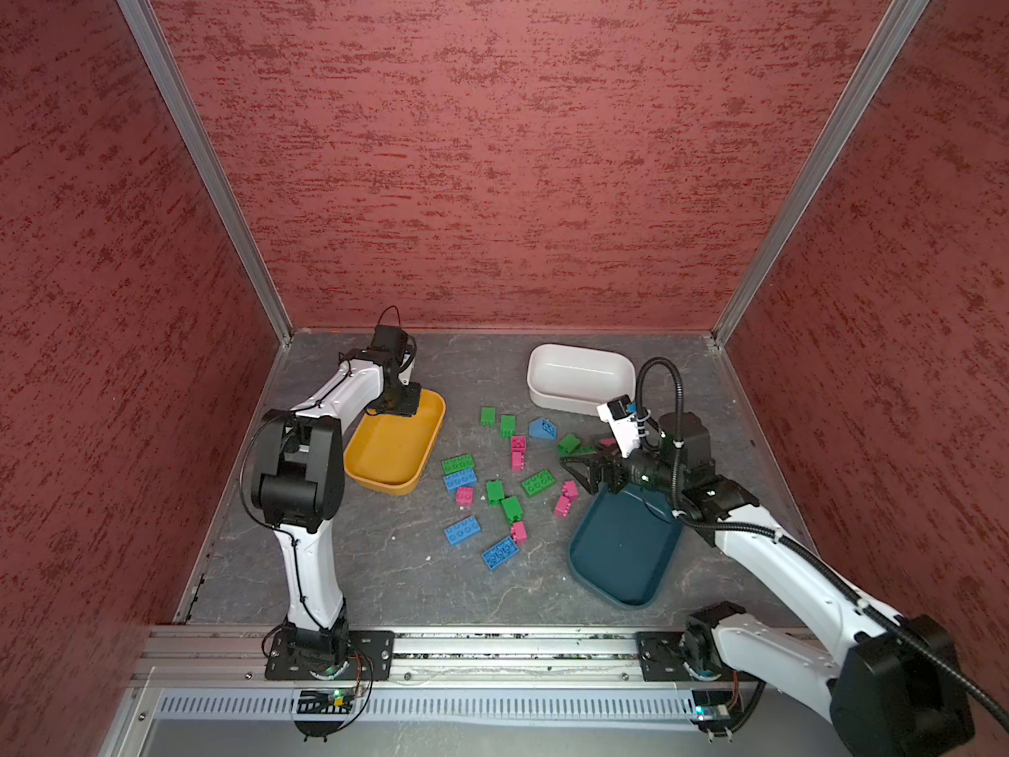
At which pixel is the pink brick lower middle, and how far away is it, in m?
(518, 453), 0.976 m
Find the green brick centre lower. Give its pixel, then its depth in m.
(513, 513), 0.888 m
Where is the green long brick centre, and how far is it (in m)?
(542, 479), 0.946 m
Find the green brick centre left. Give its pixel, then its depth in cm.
(494, 490), 91.8 cm
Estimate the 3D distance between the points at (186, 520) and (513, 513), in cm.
62.0
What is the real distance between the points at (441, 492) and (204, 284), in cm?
64.2
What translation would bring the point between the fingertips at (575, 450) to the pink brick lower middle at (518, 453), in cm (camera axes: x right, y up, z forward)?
-8.8, -3.5, 16.7
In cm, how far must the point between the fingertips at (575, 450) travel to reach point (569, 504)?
15.6
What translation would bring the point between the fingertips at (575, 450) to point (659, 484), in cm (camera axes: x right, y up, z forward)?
10.1, -3.0, -12.7
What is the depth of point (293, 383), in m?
1.15
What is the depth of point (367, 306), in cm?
121.8
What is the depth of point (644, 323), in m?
1.27
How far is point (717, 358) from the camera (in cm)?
123.7
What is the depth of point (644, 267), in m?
1.12
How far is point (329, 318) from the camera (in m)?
1.26
